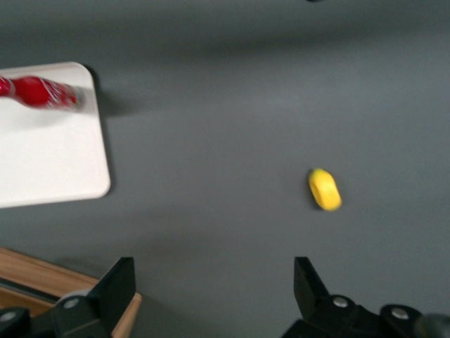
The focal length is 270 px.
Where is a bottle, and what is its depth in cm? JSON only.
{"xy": [35, 91], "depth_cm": 40.1}
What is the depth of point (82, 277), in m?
0.567
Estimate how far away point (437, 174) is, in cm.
56.3
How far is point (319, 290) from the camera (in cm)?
10.5
